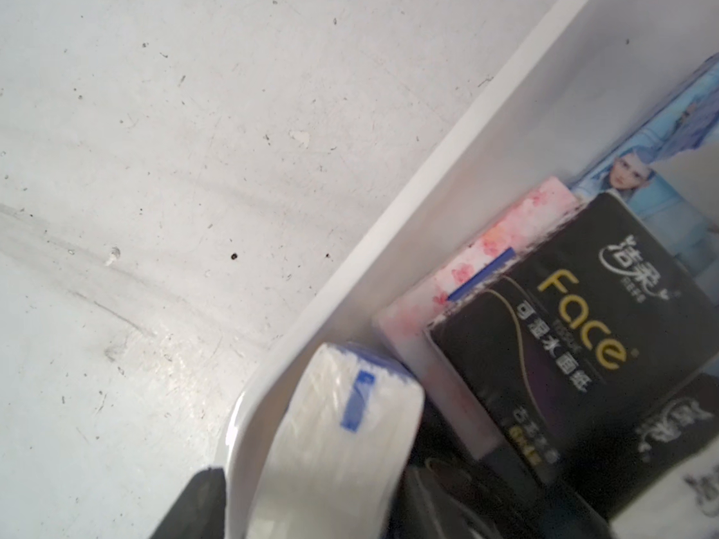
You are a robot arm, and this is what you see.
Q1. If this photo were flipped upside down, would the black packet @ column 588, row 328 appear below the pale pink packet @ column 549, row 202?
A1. no

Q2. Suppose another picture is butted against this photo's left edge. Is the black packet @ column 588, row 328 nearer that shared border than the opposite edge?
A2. no

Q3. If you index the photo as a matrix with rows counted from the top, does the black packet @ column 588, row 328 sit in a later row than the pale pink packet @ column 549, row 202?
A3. yes

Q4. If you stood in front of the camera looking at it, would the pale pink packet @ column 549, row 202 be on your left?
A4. yes

